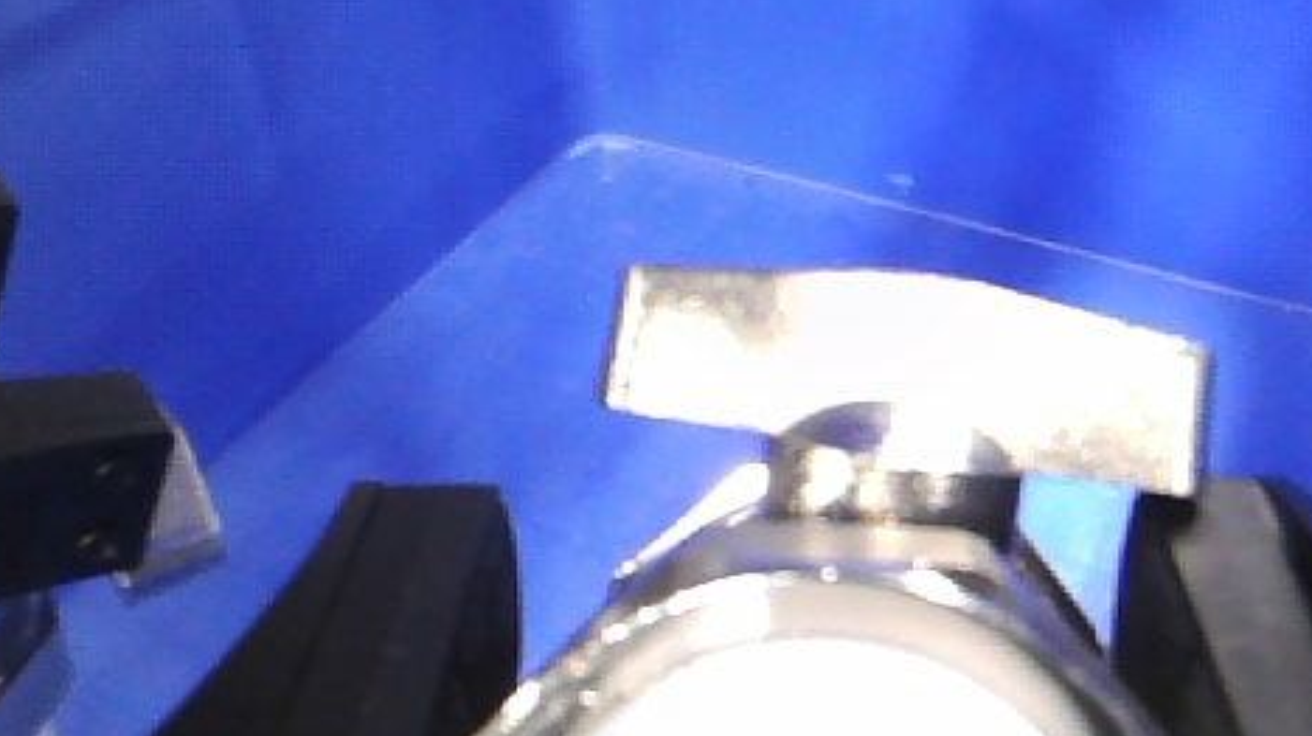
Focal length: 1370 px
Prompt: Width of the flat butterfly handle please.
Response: 0.015 m

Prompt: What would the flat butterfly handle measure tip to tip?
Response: 0.047 m

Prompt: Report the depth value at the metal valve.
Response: 0.097 m

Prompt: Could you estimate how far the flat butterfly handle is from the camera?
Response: 0.109 m

